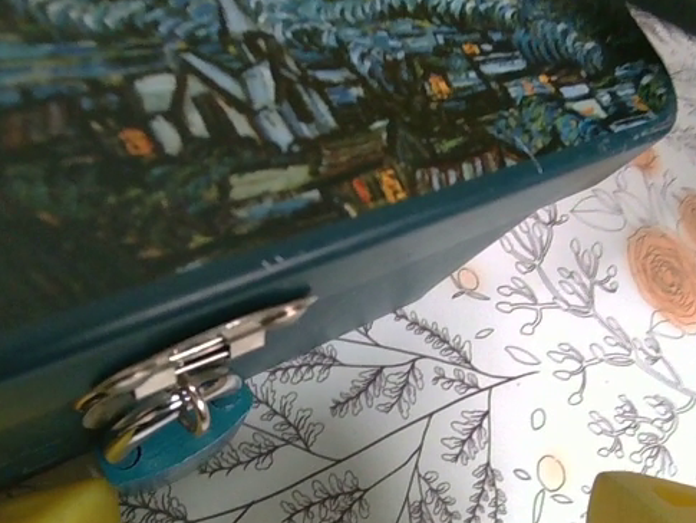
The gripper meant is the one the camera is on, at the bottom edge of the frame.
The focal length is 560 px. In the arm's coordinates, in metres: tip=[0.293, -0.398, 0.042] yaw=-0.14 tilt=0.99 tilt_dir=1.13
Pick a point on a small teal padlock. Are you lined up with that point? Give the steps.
Small teal padlock: pixel (174, 440)
Where the gripper would land if lowered vertically: (305, 514)
Offset right in the picture ~ -0.030 m
Offset up in the picture ~ 0.008 m
Picture right, in the arm's axes = (cos(yaw), sin(yaw)) = (cos(-0.14), sin(-0.14)) = (0.990, -0.140)
Picture up, in the arm's axes = (-sin(yaw), cos(yaw)) = (0.140, 0.990)
Move = offset right * picture right + offset up * picture up = -0.030 * (0.990, -0.140) + 0.008 * (0.140, 0.990) = (-0.029, 0.012) m
Target = tip + move = (0.293, -0.398) + (-0.029, 0.012) = (0.264, -0.386) m
Distance to move = sqrt((-0.029)**2 + 0.012**2) = 0.031 m
Lined up (within 0.02 m)? 0.031 >= 0.02, so no
